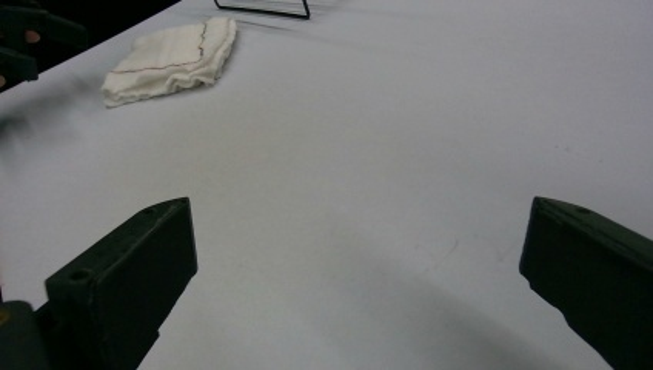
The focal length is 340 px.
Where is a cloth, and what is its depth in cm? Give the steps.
Location: (173, 59)
Endpoints: (107, 76), (233, 45)
Span in the image = sqrt((233 - 107)^2 + (76 - 45)^2) = 130 px
Physical span: about 14.6 cm
Distance from the camera = focal length * physical span / span in the image = 340 * 14.6 / 130 = 38.2 cm
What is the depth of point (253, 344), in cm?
14.4
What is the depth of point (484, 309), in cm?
13.0
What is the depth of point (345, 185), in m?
0.193
